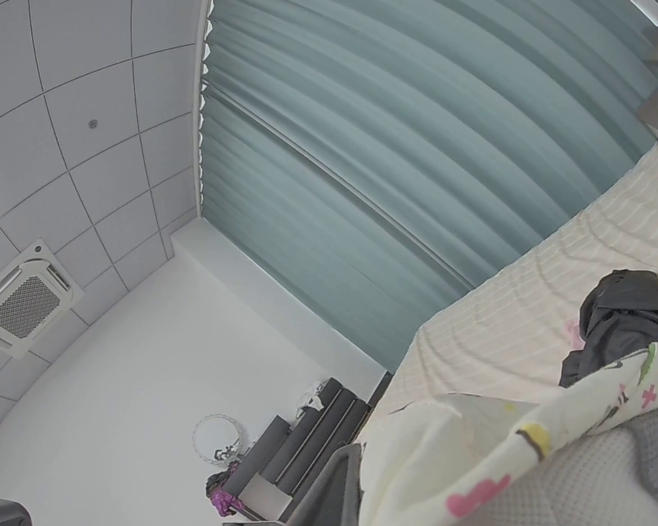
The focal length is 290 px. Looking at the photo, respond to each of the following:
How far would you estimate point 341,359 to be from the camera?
2.985m

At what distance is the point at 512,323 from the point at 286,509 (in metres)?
2.719

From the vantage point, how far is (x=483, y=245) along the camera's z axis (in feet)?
5.102

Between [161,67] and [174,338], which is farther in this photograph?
[174,338]

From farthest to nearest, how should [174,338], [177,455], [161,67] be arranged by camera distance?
1. [174,338]
2. [177,455]
3. [161,67]

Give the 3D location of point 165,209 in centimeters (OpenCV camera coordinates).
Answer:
(-171.1, -57.6, 286.4)

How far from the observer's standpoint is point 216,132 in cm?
238.2

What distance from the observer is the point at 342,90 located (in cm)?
153.8

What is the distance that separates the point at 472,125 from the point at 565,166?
1.568ft

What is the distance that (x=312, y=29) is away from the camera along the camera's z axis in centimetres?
140.1

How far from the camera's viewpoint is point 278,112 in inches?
74.33

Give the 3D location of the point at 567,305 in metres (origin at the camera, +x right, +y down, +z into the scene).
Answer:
(0.650, 0.104, 0.638)

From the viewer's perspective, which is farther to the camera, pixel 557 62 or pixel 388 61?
pixel 388 61

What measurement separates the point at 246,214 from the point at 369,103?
68.39 inches

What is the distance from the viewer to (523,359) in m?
0.664

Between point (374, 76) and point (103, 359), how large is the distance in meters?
3.574

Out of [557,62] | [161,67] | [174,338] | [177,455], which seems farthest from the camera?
[174,338]

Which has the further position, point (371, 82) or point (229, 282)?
point (229, 282)

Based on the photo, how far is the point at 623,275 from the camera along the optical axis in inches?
16.97

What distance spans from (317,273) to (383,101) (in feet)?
5.382

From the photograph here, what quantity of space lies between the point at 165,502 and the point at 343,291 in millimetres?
2792

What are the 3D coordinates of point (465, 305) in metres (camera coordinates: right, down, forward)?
(0.694, 0.209, 1.375)

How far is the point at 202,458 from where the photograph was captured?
2439mm
